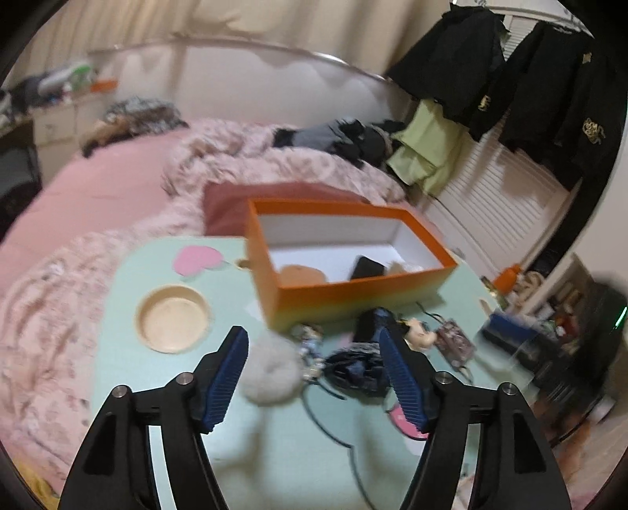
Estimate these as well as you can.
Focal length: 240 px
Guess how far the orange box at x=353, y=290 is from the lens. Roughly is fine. Maybe 0.22 m.
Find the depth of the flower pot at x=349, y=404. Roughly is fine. I can't tell, because I don't see any flower pot.
